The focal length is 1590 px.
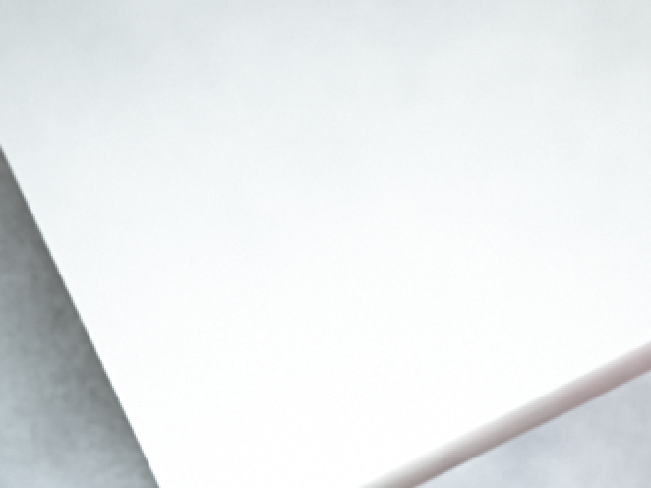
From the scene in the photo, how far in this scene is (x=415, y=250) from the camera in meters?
0.71

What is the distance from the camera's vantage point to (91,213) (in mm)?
717

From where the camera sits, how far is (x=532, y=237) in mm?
711

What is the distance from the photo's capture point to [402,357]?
0.70 metres

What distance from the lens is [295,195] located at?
717mm

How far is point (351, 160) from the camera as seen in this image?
28.34 inches

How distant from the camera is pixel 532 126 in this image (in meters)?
0.72

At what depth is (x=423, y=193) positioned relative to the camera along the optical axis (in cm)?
71.6
